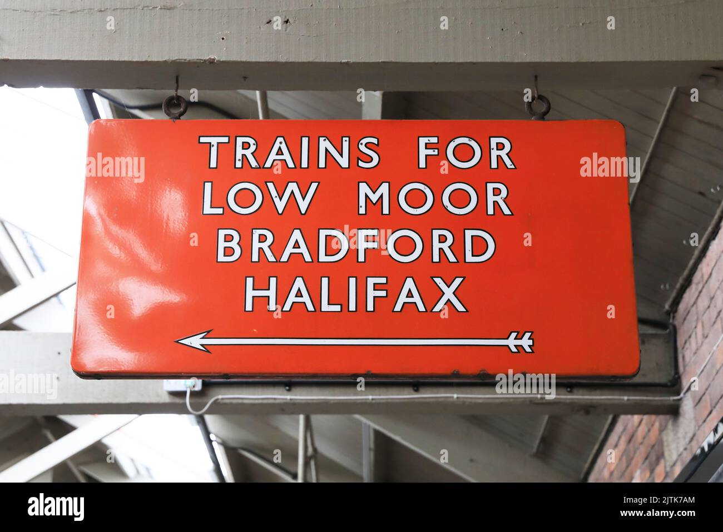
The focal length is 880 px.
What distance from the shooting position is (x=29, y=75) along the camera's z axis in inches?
102

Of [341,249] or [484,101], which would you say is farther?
[484,101]

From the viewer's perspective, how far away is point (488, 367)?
7.25 feet

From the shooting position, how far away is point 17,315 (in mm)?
6199

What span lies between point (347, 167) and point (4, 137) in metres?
5.09

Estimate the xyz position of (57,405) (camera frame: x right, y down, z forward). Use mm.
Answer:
(-1771, 813, 5141)

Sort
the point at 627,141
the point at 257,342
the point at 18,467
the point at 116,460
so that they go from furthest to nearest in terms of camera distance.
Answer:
the point at 116,460 → the point at 18,467 → the point at 627,141 → the point at 257,342

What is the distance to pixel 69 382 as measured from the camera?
5.21 metres

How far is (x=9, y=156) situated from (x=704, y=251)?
17.3 feet

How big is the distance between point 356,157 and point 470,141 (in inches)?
12.7

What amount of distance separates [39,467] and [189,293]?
623cm

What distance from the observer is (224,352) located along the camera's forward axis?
2.23 meters

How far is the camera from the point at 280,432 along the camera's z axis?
31.2 feet

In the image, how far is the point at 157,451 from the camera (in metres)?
10.3

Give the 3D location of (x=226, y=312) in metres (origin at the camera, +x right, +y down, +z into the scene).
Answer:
(-0.35, 0.12, 2.28)

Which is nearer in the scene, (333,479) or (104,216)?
(104,216)

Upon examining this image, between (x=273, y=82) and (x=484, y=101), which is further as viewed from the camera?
(x=484, y=101)

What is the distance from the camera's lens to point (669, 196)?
4.30 metres

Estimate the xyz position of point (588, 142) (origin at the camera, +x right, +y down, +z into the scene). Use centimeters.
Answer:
(63, -34, 246)

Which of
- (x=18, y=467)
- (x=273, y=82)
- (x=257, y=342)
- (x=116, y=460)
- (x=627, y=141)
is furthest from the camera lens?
(x=116, y=460)

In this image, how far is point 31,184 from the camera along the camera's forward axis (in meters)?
6.98

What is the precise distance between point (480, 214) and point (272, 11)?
2.91 ft

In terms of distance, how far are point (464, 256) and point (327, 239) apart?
1.19 feet
